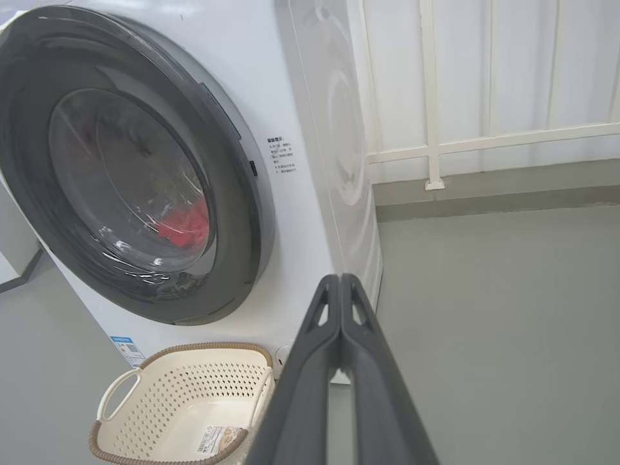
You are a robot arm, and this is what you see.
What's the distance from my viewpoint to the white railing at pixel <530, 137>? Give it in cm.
The white railing at pixel <530, 137> sits about 101.6 centimeters away.

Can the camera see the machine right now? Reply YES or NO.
YES

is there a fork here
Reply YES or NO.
NO

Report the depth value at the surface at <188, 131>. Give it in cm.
39.4 centimeters.

